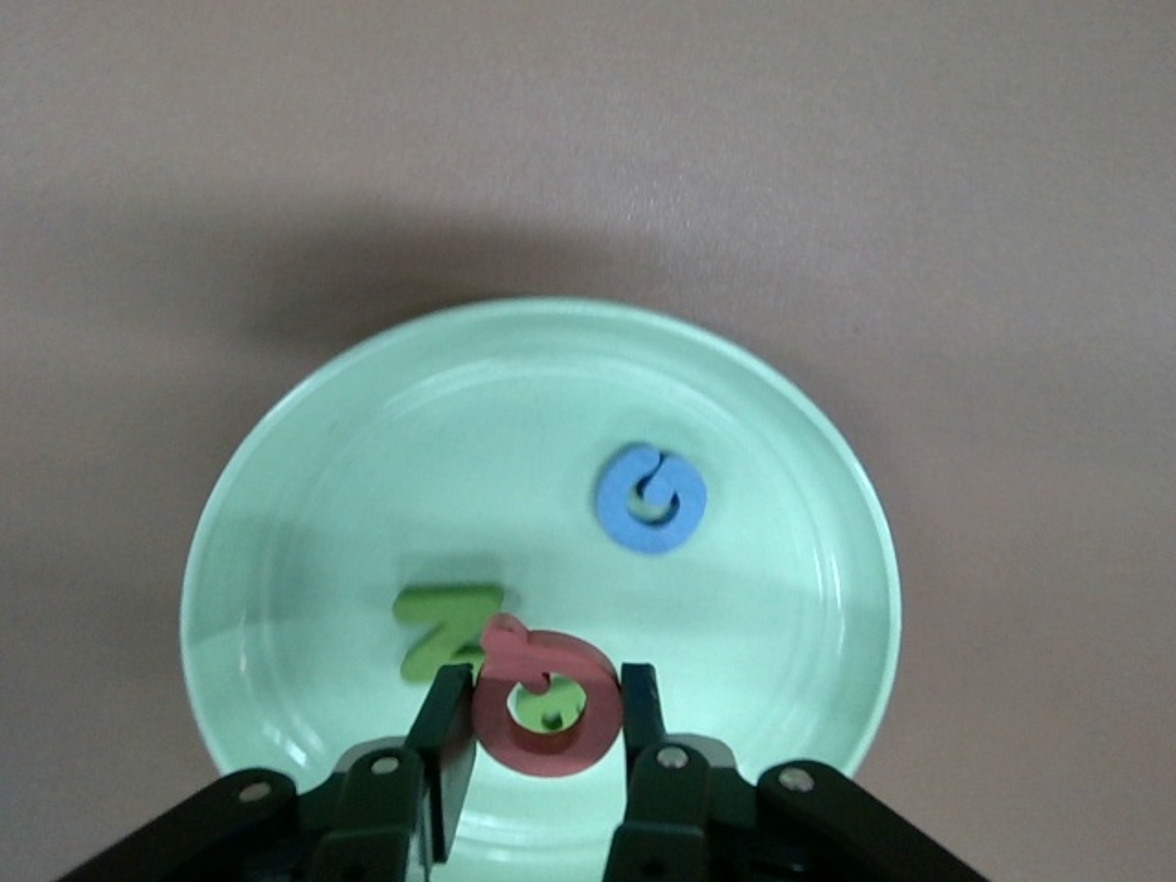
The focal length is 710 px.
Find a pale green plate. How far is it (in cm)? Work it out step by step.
Location: (443, 451)
Opposite edges: (194, 547), (888, 536)
Apparent size = √((888 − 194)² + (547 − 536)²) = 694 px
Real size ≈ 18.2 cm
Depth = focal length × real size ÷ apparent size = 710 × 18.2 ÷ 694 = 18.6 cm
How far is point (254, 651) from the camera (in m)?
0.204
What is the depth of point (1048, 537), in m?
0.220
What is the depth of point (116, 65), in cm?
17.4
